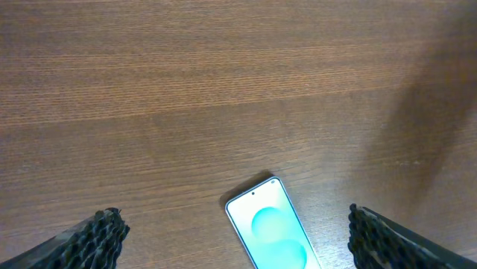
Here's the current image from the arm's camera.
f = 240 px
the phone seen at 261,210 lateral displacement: Right: 0.025 m
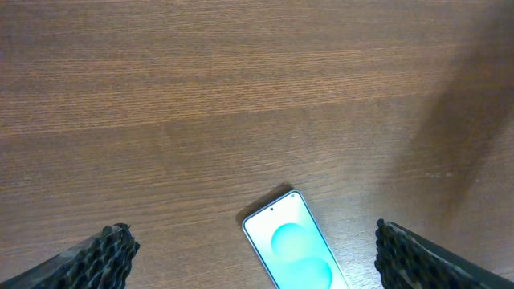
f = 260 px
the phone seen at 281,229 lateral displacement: Right: 0.025 m
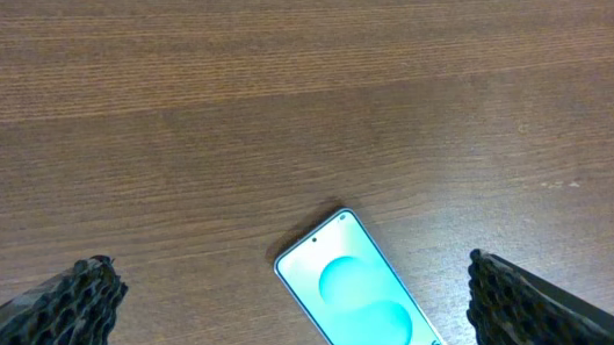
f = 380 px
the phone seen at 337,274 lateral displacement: Right: 0.029 m
